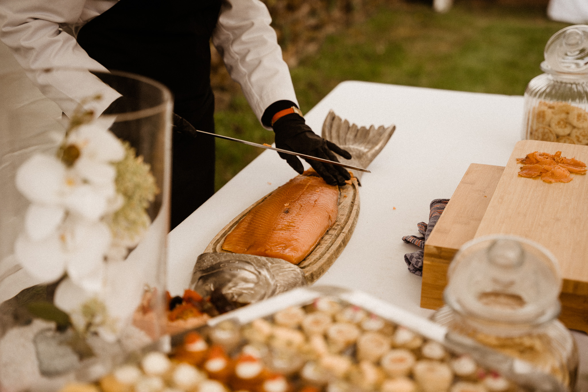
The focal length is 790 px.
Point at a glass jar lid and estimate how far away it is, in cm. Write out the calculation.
Position in the image: (504, 281)
Edges: (448, 274), (560, 288)
Size in pixels = √((560 - 448)² + (288 - 274)²) = 113 px
Physical size ≈ 12.0 cm
Distance from the camera = focal length × physical size / size in pixels = 790 × 12.0 / 113 = 83.9 cm
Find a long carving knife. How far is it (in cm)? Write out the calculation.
Position in the image: (284, 152)
Edges: (196, 130), (370, 171)
Size in pixels = √((370 - 196)² + (171 - 130)²) = 179 px
Physical size ≈ 28.8 cm
Distance from the camera = focal length × physical size / size in pixels = 790 × 28.8 / 179 = 127.1 cm
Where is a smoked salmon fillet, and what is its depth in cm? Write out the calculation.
Position in the image: (287, 220)
Edges: (231, 251), (337, 189)
Size in pixels = √((337 - 231)² + (251 - 189)²) = 123 px
Physical size ≈ 18.3 cm
Distance from the camera = focal length × physical size / size in pixels = 790 × 18.3 / 123 = 117.5 cm
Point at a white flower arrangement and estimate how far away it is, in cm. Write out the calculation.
Position in the image: (83, 217)
Edges: (78, 331), (90, 111)
Size in pixels = √((90 - 78)² + (331 - 111)²) = 220 px
Physical size ≈ 21.8 cm
Distance from the camera = focal length × physical size / size in pixels = 790 × 21.8 / 220 = 78.3 cm
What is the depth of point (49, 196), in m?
0.76
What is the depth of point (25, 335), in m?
0.86
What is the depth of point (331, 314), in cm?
85.7
